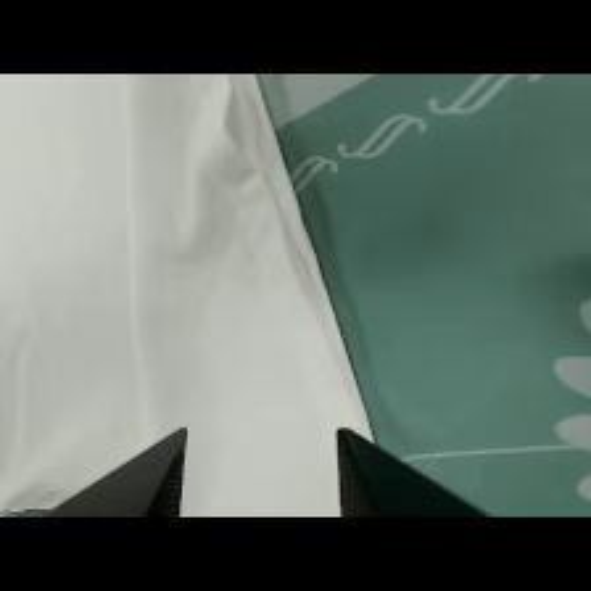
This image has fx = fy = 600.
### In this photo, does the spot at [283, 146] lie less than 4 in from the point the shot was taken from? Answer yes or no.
No.

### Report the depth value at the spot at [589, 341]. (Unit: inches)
Approx. 7.4 in.

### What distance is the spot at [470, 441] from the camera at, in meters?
Approx. 0.226 m.

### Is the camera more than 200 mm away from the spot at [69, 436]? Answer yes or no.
Yes.

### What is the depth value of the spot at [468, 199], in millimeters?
Approx. 195 mm.

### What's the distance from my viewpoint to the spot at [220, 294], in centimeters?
Approx. 27.6 cm.

